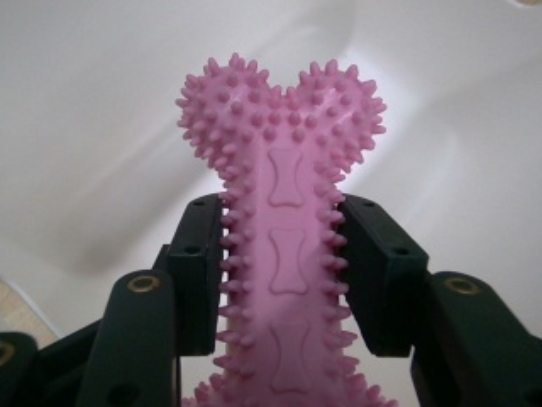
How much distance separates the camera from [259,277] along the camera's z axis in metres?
0.084

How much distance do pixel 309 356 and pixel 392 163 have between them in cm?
20.0

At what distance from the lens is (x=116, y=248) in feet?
0.702

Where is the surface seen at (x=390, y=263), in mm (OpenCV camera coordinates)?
(23, 12, 73)

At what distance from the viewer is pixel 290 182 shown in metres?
0.095

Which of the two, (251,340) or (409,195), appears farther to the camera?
(409,195)

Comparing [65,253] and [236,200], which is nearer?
[236,200]

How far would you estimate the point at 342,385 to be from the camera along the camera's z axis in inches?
2.98

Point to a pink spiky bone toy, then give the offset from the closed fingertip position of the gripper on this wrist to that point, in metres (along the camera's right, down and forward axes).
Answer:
[283,170], offset (0.002, -0.016, -0.018)

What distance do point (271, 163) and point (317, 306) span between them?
3.8cm

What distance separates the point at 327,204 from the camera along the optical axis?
96 mm

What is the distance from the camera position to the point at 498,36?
207 millimetres

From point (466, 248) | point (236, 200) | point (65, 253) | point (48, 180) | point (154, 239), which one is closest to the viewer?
point (236, 200)

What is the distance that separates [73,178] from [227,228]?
141 millimetres

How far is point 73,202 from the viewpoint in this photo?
20.2 centimetres

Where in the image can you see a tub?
(12, 128)

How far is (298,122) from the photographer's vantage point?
10.5 cm

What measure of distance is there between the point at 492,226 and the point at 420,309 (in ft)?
0.698

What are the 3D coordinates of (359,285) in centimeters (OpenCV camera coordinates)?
(2.0, 1.9, 8.5)
